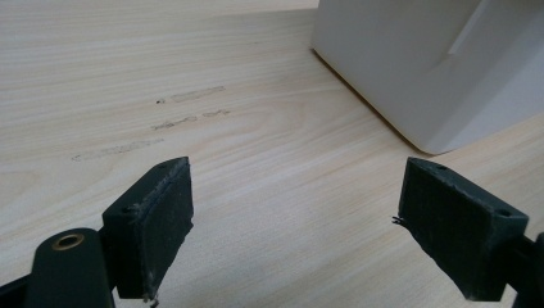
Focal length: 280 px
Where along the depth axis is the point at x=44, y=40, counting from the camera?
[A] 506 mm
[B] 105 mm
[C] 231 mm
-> [C] 231 mm
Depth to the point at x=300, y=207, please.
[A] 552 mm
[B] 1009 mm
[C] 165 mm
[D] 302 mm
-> [C] 165 mm
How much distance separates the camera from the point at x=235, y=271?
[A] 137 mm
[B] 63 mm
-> [A] 137 mm
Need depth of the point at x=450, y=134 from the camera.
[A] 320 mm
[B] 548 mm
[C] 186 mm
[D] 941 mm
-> [C] 186 mm
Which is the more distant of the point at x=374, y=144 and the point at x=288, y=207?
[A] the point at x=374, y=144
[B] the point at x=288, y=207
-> [A] the point at x=374, y=144
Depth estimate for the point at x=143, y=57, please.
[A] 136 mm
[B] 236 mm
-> [B] 236 mm
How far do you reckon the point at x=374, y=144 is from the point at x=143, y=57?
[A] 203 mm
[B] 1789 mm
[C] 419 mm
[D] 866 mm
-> [A] 203 mm
